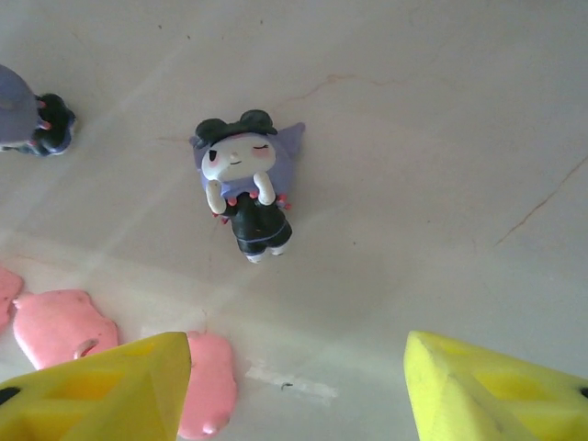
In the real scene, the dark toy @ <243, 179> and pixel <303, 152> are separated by 4.1 cm, point to point.
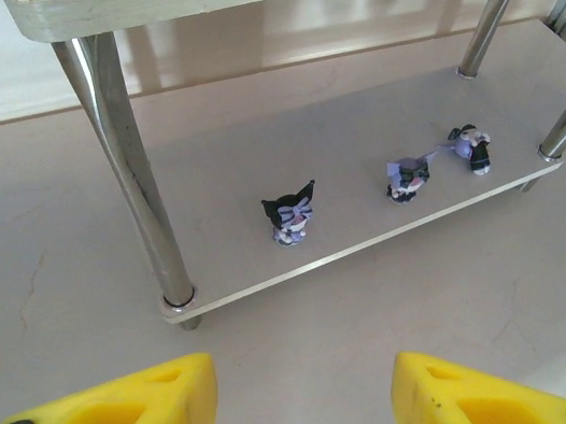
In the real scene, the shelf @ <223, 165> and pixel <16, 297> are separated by 25.2 cm, point to point.
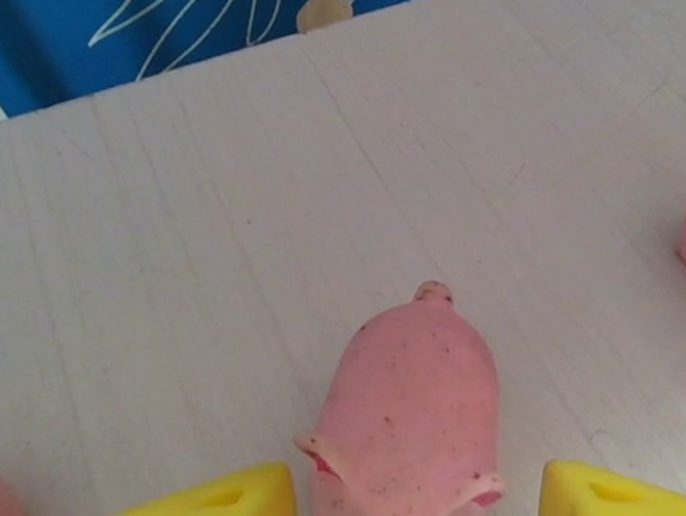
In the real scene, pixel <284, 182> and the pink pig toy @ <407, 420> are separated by 7.6 cm, point to point.
